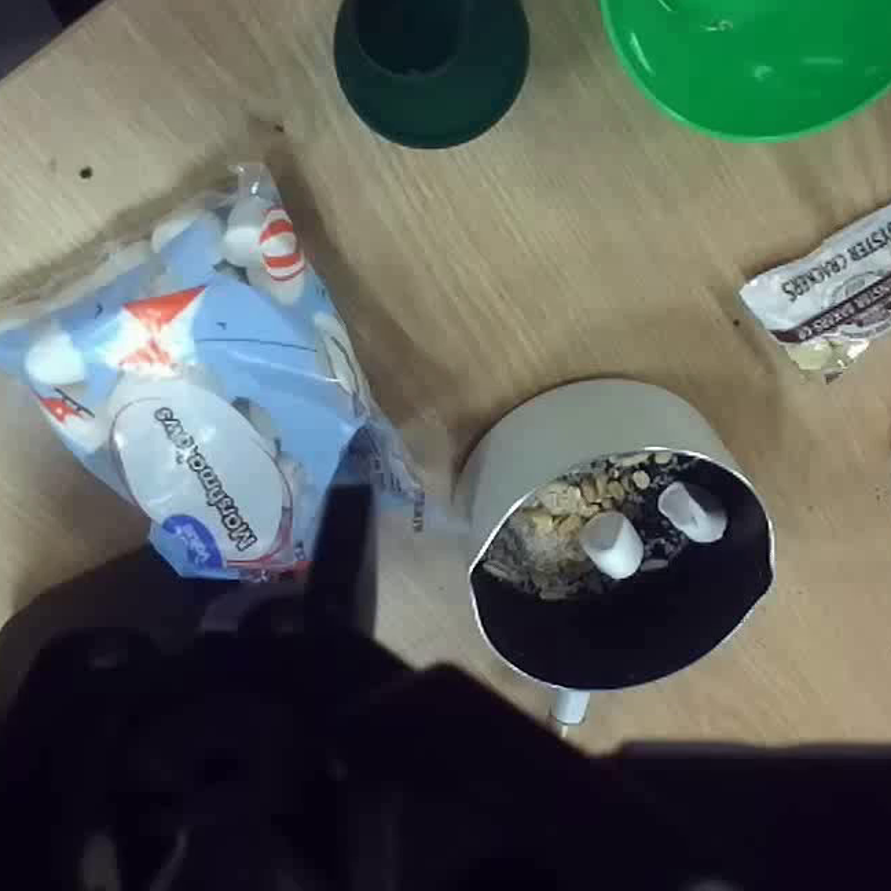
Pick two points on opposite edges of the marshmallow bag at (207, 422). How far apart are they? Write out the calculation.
Physical span ~ 13.1 cm
Opposite edges: (111, 486), (345, 332)
Apparent span = sqrt((345 - 111)**2 + (486 - 332)**2) = 280 px
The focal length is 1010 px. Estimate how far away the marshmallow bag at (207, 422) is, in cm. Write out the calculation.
Depth = focal length * physical span / apparent span = 1010 * 13.1 / 280 = 47.3 cm
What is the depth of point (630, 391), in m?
0.549
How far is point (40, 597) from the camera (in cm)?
56.9
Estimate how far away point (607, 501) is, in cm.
59.1
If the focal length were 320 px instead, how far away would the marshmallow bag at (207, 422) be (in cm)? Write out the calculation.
Depth = focal length * physical span / apparent span = 320 * 13.1 / 280 = 15.0 cm
